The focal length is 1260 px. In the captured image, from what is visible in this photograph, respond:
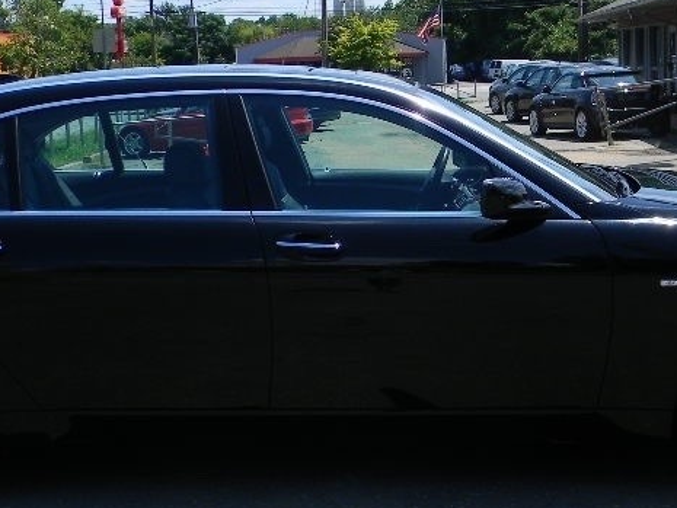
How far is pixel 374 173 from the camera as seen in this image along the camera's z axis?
16.0 ft

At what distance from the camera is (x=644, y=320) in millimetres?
4490

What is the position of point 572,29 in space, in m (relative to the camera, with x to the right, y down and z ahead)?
(14.54, -13.93, 77.65)

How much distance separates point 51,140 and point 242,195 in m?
0.79

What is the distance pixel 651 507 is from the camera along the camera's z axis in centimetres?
454

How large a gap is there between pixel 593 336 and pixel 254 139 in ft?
4.69

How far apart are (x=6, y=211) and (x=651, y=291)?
2.36 metres

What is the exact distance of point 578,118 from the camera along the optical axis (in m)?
27.1

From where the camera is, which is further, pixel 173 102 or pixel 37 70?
pixel 37 70

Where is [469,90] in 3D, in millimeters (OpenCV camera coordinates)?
(7700, -9607, 73656)

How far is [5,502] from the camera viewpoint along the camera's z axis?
4736mm

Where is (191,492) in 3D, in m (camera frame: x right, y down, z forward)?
(-0.56, 0.90, 4.79)

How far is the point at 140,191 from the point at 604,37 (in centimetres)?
7503

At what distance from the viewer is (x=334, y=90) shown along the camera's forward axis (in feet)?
15.5

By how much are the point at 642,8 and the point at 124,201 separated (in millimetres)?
28061

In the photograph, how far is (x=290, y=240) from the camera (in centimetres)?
450

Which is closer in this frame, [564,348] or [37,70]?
[564,348]

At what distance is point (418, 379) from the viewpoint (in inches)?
179

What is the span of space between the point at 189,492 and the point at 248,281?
2.92ft

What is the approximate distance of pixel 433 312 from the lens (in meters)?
4.48
